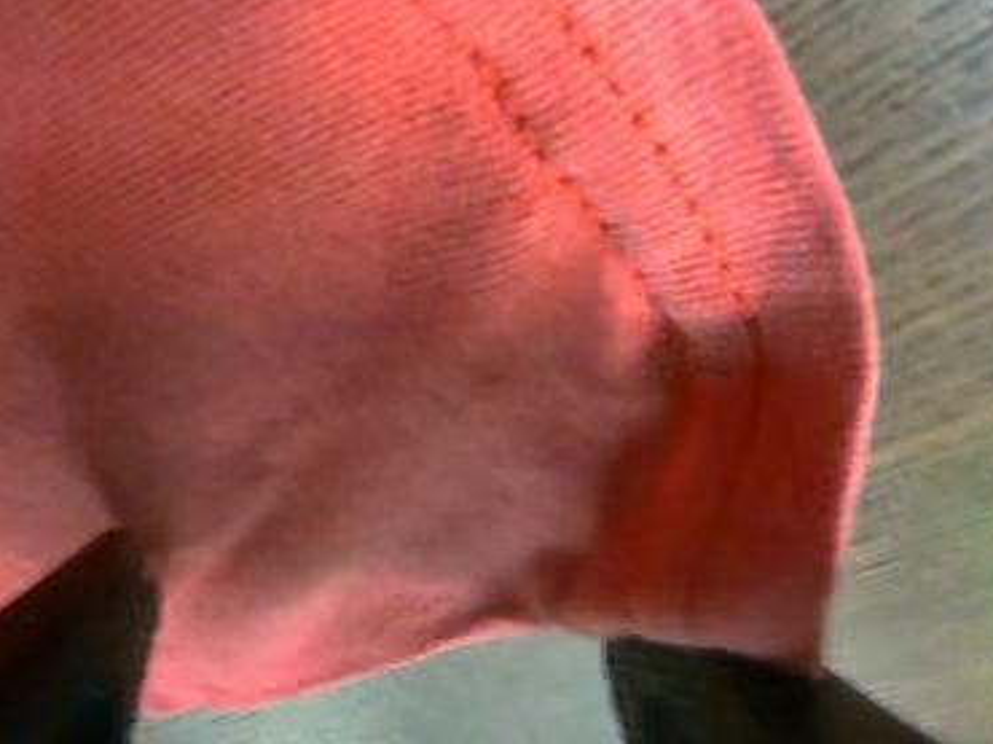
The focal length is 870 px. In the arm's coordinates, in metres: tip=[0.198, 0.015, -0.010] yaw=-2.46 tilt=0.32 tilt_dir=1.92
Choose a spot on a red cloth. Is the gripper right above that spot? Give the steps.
Red cloth: at (183, 170)
Where the gripper would land: (376, 557)
Gap right in the picture ≈ -0.014 m
Gap up in the picture ≈ 0.051 m
Picture right, in the arm's axes = (cos(yaw), sin(yaw)) = (cos(-2.46), sin(-2.46)) = (-0.777, -0.630)
Picture up, in the arm's axes = (-sin(yaw), cos(yaw)) = (0.630, -0.777)
Move = gap right · picture right + gap up · picture up = -0.014 · (-0.777, -0.630) + 0.051 · (0.630, -0.777) = (0.043, -0.031) m
New position = tip + move = (0.198, 0.015) + (0.043, -0.031) = (0.241, -0.016) m
Distance to move = √(0.043² + (-0.031)²) = 0.053 m
Lined up (within 0.02 m)? 0.053 ≥ 0.02, so no
